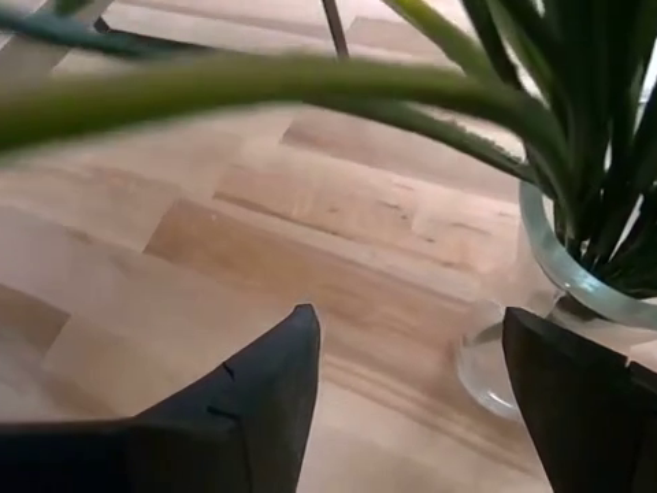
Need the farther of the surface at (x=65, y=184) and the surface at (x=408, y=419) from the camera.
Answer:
The surface at (x=65, y=184).
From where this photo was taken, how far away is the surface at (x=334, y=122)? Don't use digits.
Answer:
Twenty-eight centimetres.
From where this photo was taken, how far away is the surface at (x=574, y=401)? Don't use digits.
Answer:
Seven centimetres.
